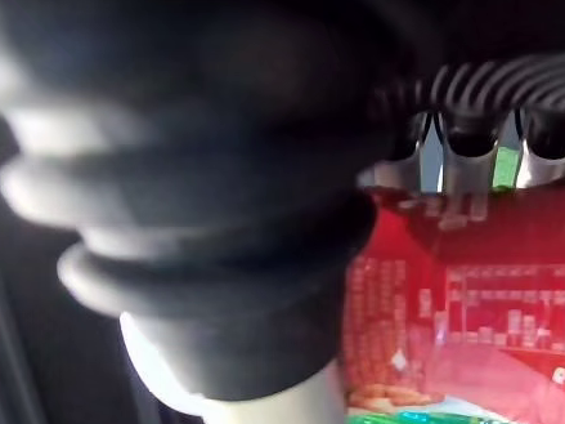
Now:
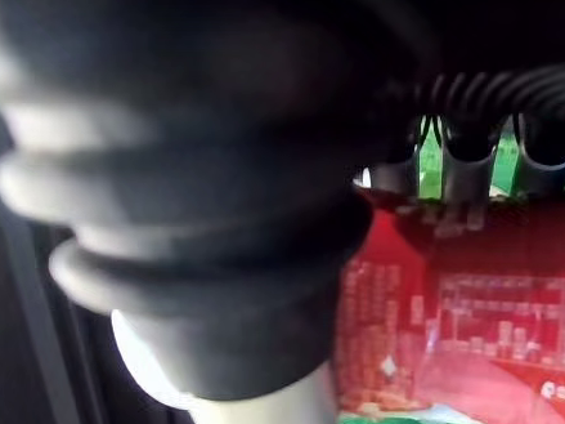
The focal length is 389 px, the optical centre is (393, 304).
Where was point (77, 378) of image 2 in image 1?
hidden
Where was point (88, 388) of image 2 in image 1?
hidden
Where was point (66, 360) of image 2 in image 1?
hidden
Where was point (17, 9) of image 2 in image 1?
on the gripper
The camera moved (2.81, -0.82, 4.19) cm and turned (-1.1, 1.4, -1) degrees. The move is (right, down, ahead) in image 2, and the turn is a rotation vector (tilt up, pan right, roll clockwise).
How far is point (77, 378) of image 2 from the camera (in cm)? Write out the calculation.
Match in image 1: hidden, so can't triangulate
Depth by eye ≈ 32.4 cm
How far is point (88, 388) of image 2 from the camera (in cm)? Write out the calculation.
Match in image 1: hidden, so can't triangulate
Depth by eye ≈ 33.0 cm
